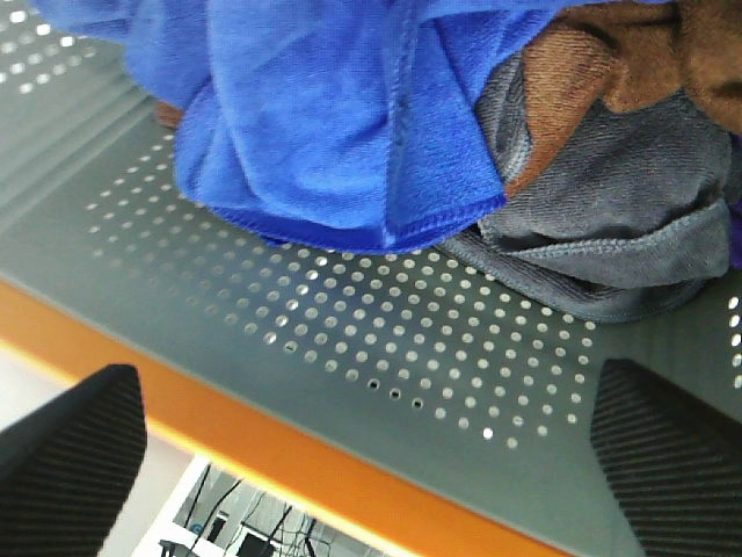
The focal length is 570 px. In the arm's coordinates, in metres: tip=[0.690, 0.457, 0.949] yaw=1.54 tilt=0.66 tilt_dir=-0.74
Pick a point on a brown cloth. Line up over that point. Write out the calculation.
Brown cloth: at (626, 59)
Where the gripper would land: (556, 59)
Error right in the image ~ 0.023 m
Error up in the image ~ 0.004 m
Image right, in the arm's axes = (cos(yaw), sin(yaw)) = (cos(1.54), sin(1.54)) = (0.031, 1.000)
Image up, in the arm's axes = (-sin(yaw), cos(yaw)) = (-1.000, 0.031)
Move = error right * image right + error up * image up = 0.023 * (0.031, 1.000) + 0.004 * (-1.000, 0.031) = (-0.003, 0.023) m
Goal = tip + move = (0.690, 0.457) + (-0.003, 0.023) = (0.687, 0.480) m
Distance to move = sqrt((-0.003)**2 + 0.023**2) = 0.023 m
Lined up to begin with (within 0.02 m)? 0.023 >= 0.02, so no
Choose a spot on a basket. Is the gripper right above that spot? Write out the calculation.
Basket: at (383, 337)
Where the gripper would land: (556, 59)
Error right in the image ~ -0.032 m
Error up in the image ~ -0.113 m
Image right, in the arm's axes = (cos(yaw), sin(yaw)) = (cos(1.54), sin(1.54)) = (0.031, 1.000)
Image up, in the arm's axes = (-sin(yaw), cos(yaw)) = (-1.000, 0.031)
Move = error right * image right + error up * image up = -0.032 * (0.031, 1.000) + (-0.113) * (-1.000, 0.031) = (0.112, -0.036) m
Goal = tip + move = (0.690, 0.457) + (0.112, -0.036) = (0.802, 0.421) m
Distance to move = sqrt(0.112**2 + (-0.036)**2) = 0.118 m
Lined up (within 0.02 m)? 0.118 >= 0.02, so no
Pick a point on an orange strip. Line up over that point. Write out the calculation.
Orange strip: at (268, 435)
Where the gripper would land: (556, 59)
Error right in the image ~ -0.052 m
Error up in the image ~ -0.111 m
Image right, in the arm's axes = (cos(yaw), sin(yaw)) = (cos(1.54), sin(1.54)) = (0.031, 1.000)
Image up, in the arm's axes = (-sin(yaw), cos(yaw)) = (-1.000, 0.031)
Move = error right * image right + error up * image up = -0.052 * (0.031, 1.000) + (-0.111) * (-1.000, 0.031) = (0.109, -0.055) m
Goal = tip + move = (0.690, 0.457) + (0.109, -0.055) = (0.799, 0.402) m
Distance to move = sqrt(0.109**2 + (-0.055)**2) = 0.122 m
Lined up to begin with (within 0.02 m)? 0.122 >= 0.02, so no
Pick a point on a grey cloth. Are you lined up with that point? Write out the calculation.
Grey cloth: at (615, 232)
Where the gripper would land: (556, 59)
Error right in the image ~ 0.044 m
Error up in the image ~ -0.054 m
Image right, in the arm's axes = (cos(yaw), sin(yaw)) = (cos(1.54), sin(1.54)) = (0.031, 1.000)
Image up, in the arm's axes = (-sin(yaw), cos(yaw)) = (-1.000, 0.031)
Move = error right * image right + error up * image up = 0.044 * (0.031, 1.000) + (-0.054) * (-1.000, 0.031) = (0.055, 0.042) m
Goal = tip + move = (0.690, 0.457) + (0.055, 0.042) = (0.745, 0.499) m
Distance to move = sqrt(0.055**2 + 0.042**2) = 0.069 m
Lined up (within 0.02 m)? 0.069 >= 0.02, so no
